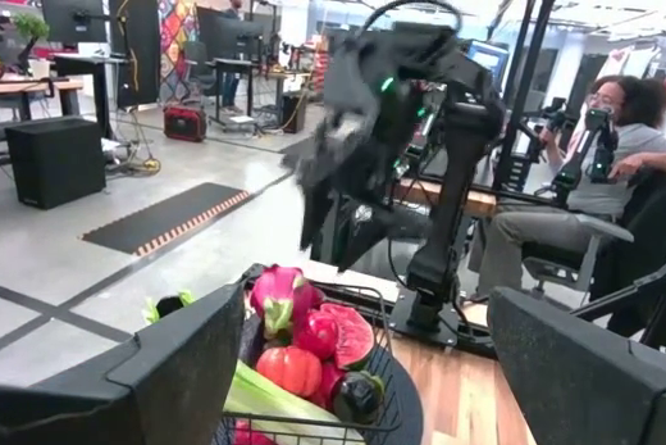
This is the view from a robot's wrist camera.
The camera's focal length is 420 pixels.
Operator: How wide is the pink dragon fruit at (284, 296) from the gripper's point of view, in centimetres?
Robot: 7.9 centimetres
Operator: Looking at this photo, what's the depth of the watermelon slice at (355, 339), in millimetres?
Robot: Maybe 589 millimetres.
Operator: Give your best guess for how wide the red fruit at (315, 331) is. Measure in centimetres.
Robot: Probably around 5.7 centimetres.
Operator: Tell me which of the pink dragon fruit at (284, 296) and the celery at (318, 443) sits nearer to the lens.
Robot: The celery is closer to the camera.
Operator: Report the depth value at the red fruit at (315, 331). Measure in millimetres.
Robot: Close to 535 millimetres.
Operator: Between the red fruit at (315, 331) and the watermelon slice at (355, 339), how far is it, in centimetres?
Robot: 8.0 centimetres
